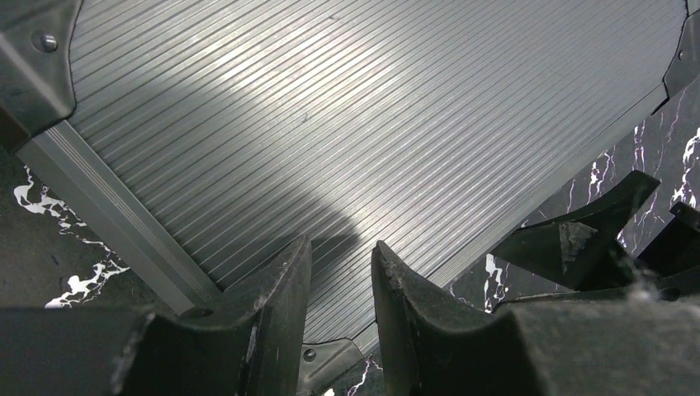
Operator: How far away is the ribbed lid located at (330, 124) from the hand's fingertips?
1: 3.5 inches
2: 1.9 inches
Robot: 2
